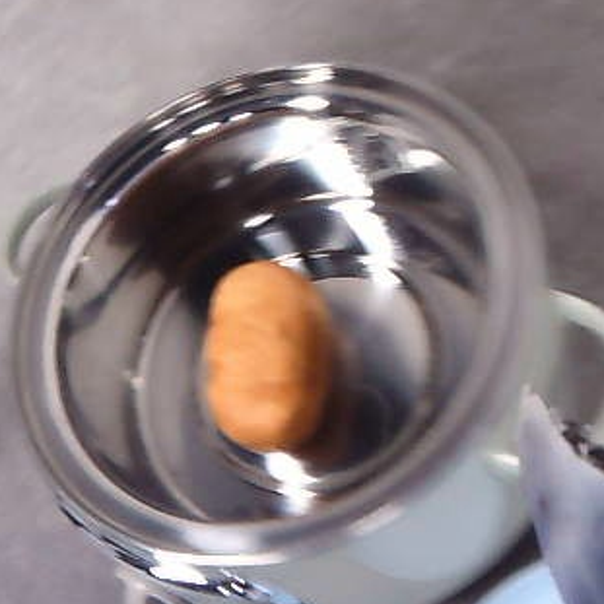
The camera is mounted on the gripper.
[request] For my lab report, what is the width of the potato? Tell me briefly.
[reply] The span of the potato from edge to edge is 6.3 cm.
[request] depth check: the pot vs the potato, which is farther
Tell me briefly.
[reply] Looking at the pot and the potato, the one further back is the potato.
